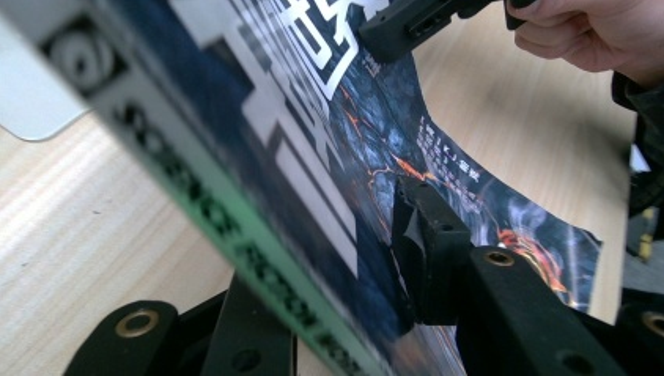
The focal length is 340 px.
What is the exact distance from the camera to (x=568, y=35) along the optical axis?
0.628 ft

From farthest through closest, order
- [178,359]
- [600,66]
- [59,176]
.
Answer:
[600,66] > [59,176] > [178,359]

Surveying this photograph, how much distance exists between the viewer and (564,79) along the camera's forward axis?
318 millimetres

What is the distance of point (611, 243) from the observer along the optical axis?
25.7 centimetres

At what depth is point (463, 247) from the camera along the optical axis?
73 mm

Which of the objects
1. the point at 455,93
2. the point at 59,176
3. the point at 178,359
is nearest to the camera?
the point at 178,359

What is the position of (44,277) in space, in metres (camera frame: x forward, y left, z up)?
(0.140, 0.119, -0.037)

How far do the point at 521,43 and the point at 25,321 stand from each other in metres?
0.29

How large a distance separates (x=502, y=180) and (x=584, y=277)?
86 mm

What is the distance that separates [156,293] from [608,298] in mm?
283

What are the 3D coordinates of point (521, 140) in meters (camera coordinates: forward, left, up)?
(0.267, -0.149, 0.037)

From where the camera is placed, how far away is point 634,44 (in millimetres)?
185

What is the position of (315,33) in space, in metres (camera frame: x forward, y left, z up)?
(0.138, 0.007, 0.063)

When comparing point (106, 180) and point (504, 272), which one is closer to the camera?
point (504, 272)

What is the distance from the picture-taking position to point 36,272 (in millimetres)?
140

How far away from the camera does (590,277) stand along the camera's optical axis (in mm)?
236

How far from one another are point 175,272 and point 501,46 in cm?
31.8

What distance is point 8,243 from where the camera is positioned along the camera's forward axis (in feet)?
0.46

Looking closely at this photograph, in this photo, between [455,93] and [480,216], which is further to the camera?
[455,93]

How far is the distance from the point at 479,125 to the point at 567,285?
12.6cm

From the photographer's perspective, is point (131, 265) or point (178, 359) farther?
point (131, 265)

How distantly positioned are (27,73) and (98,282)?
0.368 feet

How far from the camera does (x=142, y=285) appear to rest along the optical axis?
150mm
